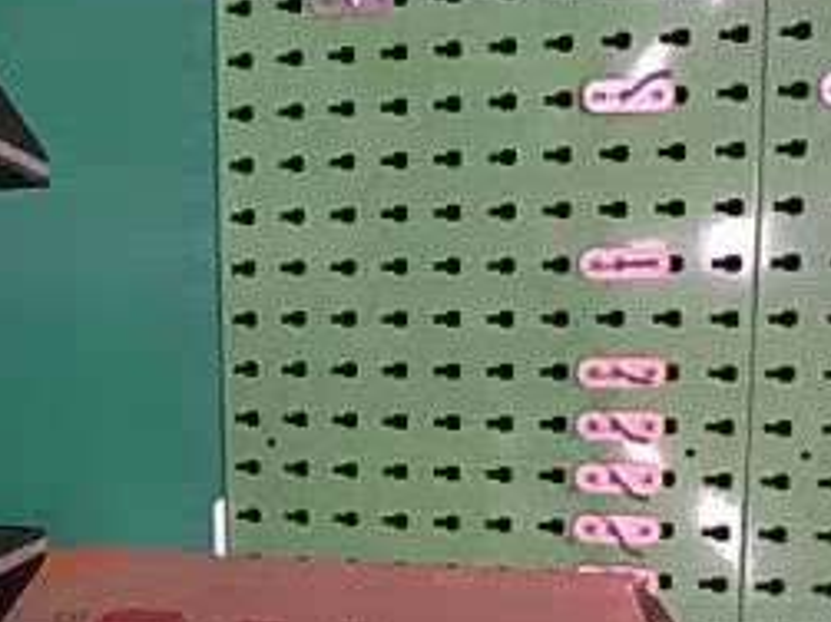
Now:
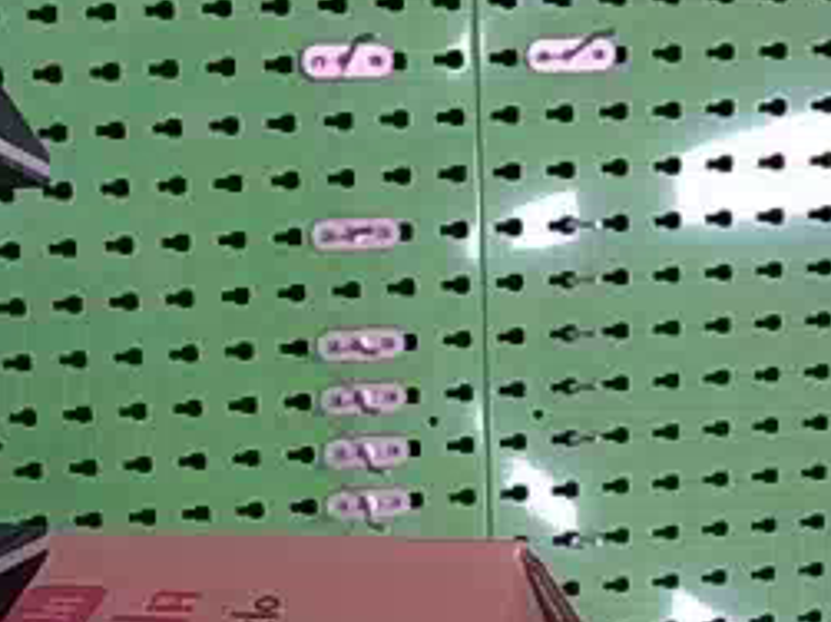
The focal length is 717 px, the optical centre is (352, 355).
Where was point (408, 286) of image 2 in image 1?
[674, 316]
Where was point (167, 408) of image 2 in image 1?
[427, 420]
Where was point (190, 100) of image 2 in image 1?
[470, 133]
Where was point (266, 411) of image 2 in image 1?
[522, 431]
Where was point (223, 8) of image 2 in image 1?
[508, 46]
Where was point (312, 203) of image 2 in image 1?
[583, 232]
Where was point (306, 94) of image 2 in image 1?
[584, 127]
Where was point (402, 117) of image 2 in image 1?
[680, 150]
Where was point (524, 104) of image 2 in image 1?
[813, 137]
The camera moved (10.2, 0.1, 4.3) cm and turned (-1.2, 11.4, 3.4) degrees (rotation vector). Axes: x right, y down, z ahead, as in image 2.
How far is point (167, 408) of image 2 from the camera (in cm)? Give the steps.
Match in image 1: (427, 420)
Lens distortion: small
Corrected for the turn = (427, 420) rotated by (1.2, -11.4, -3.4) degrees = (287, 404)
Parallax in x = 287 − 167 = 120 px
Pixels from centre = 287 − 352 = -65 px
Depth = (focal length × move right − pixels from centre × move ahead) / parallax = (717 × 10.2 − (-65) × 4.3) / 120 = (7313.4 − (-279.5)) / 120 = 7592.9 / 120 = 63.3 cm
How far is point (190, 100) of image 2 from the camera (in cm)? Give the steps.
Match in image 1: (470, 133)
Lens distortion: small
Corrected for the turn = (470, 133) rotated by (1.2, -11.4, -3.4) degrees = (313, 117)
Parallax in x = 313 − 190 = 123 px
Pixels from centre = 313 − 352 = -39 px
Depth = (focal length × move right − pixels from centre × move ahead) / parallax = (717 × 10.2 − (-39) × 4.3) / 123 = (7313.4 − (-167.7)) / 123 = 7481.1 / 123 = 60.8 cm
